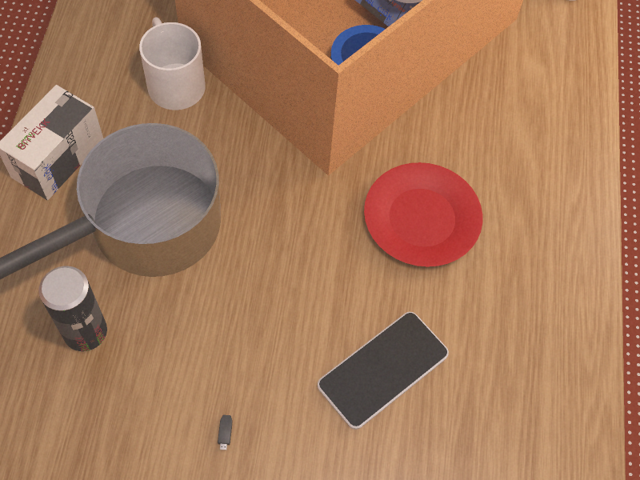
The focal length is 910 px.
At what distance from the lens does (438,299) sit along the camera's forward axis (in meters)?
1.144

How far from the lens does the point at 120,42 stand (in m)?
1.310

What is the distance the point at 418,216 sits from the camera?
1.194 metres

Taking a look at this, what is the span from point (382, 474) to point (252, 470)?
14.8cm

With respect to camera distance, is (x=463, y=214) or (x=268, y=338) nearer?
(x=268, y=338)

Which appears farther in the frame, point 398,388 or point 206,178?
point 206,178

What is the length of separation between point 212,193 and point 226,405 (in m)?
0.287

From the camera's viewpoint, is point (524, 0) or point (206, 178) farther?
point (524, 0)

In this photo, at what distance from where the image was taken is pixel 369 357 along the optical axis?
3.594 ft

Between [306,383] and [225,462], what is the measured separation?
0.132m

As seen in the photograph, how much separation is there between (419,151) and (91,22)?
1.689ft

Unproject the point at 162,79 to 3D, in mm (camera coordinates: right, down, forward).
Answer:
(-209, -212, 1201)

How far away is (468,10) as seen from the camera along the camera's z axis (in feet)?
3.909

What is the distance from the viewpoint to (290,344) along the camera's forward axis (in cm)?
110.7

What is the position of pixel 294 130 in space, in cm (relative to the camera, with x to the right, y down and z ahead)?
(-3.5, -14.6, 121.1)

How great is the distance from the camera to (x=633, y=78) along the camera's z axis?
2376 millimetres

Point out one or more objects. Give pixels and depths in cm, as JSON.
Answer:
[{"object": "mug", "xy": [169, 54], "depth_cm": 127.2}, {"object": "box", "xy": [50, 142], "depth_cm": 113.5}, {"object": "phone", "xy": [382, 370], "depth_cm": 108.9}, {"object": "plug", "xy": [225, 432], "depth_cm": 104.5}]

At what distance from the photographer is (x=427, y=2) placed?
1.081 meters
